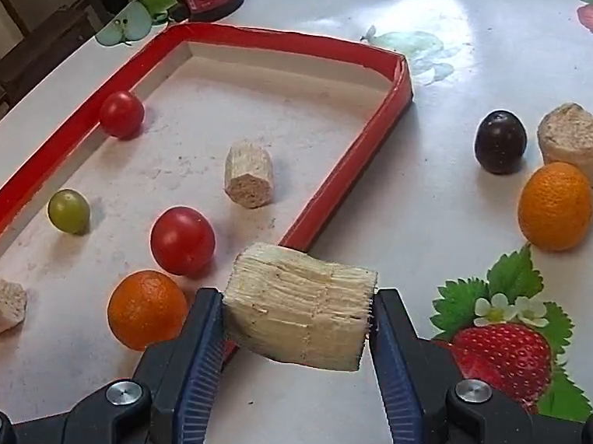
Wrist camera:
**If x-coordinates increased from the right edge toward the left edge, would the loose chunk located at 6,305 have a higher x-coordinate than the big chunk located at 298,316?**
Yes

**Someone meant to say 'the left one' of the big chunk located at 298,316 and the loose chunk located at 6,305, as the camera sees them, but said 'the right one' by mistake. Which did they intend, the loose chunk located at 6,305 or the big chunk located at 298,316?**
The loose chunk

